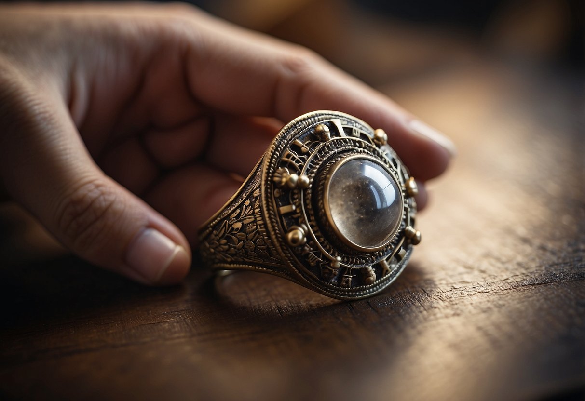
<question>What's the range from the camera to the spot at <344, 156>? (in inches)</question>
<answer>It's 6.1 in away.</answer>
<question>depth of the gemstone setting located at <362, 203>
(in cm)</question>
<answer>Depth: 15.2 cm.</answer>
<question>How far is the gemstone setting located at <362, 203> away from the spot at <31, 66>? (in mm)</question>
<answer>Around 82 mm, point to point.</answer>
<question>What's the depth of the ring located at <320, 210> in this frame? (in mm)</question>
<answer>It's 152 mm away.</answer>
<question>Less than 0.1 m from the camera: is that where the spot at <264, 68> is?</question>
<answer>Nope.</answer>
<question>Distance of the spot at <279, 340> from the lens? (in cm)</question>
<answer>The camera is 14.3 cm from the spot at <279, 340>.</answer>
